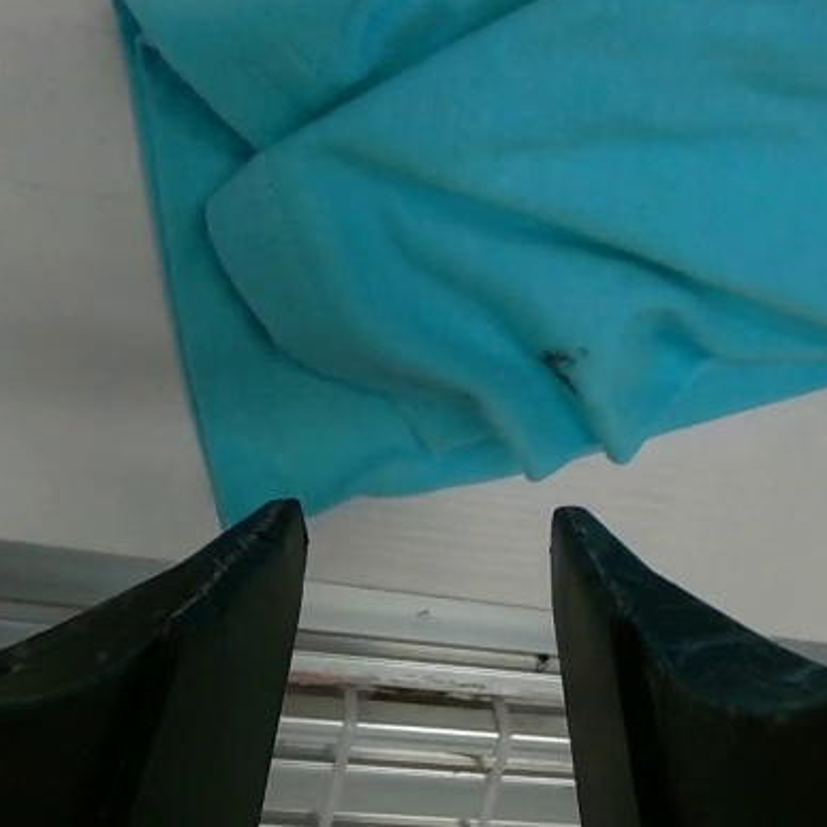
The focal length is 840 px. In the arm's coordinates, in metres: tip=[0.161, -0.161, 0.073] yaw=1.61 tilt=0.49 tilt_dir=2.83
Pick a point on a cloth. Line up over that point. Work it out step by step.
Cloth: at (524, 189)
Going straight down, the gripper lands at: (392, 405)
Gap right in the picture ≈ 0.028 m
Gap up in the picture ≈ 0.050 m
Picture right, in the arm's axes = (cos(yaw), sin(yaw)) = (cos(1.61), sin(1.61)) = (-0.039, 0.999)
Picture up, in the arm's axes = (-sin(yaw), cos(yaw)) = (-0.999, -0.039)
Move = gap right × picture right + gap up × picture up = 0.028 × (-0.039, 0.999) + 0.050 × (-0.999, -0.039) = (-0.051, 0.026) m
New position = tip + move = (0.161, -0.161) + (-0.051, 0.026) = (0.110, -0.135) m
Distance to move = √((-0.051)² + 0.026²) = 0.057 m
Lined up already (within 0.02 m)? 0.057 ≥ 0.02, so no
